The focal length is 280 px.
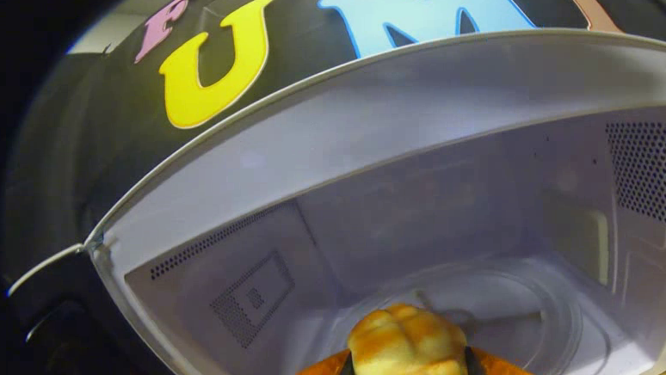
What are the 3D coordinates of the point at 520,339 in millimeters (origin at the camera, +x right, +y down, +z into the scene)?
(132, 125, 142)

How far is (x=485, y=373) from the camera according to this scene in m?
0.08

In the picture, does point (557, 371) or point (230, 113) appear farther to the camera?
point (230, 113)

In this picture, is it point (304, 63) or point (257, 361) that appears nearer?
point (257, 361)

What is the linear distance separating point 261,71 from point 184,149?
0.42 m

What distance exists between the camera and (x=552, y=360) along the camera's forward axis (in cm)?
10.8

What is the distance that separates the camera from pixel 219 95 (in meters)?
0.46

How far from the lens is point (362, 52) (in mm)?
386

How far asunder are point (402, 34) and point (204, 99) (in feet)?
1.18

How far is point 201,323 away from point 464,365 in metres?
0.17

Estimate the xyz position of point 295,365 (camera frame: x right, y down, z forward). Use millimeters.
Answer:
(-45, 171, 200)

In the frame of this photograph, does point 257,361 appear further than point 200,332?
Yes

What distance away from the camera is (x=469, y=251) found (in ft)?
0.95

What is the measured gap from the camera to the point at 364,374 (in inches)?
4.13

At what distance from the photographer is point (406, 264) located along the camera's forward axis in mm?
313

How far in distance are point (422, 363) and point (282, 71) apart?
18.43 inches

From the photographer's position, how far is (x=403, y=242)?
1.033 feet
